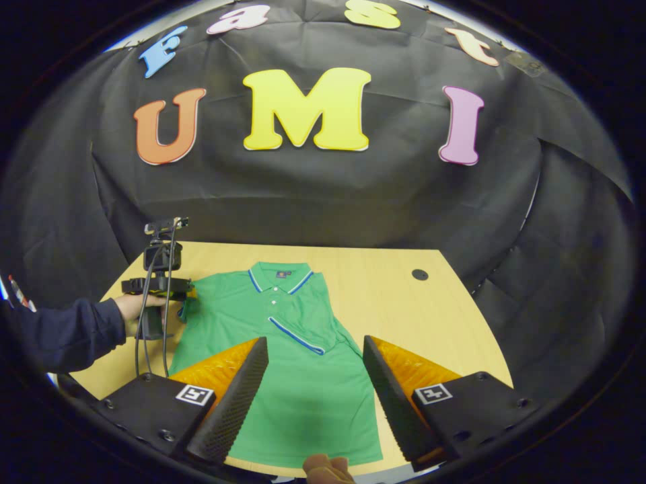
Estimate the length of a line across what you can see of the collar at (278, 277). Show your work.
True span ≈ 16.5 cm
Opposite edges: (250, 277), (309, 278)
Span in the image = √((309 - 250)² + (278 - 277)²) = 59 px
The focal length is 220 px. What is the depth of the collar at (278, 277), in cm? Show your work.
Depth = focal length · true span / span in the image = 220 · 16.5 / 59 = 61.5 cm
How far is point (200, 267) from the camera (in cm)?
61.6
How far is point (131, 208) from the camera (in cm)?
63.9
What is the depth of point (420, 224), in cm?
66.9
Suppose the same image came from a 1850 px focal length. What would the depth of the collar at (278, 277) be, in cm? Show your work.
Depth = focal length · true span / span in the image = 1850 · 16.5 / 59 = 517.4 cm
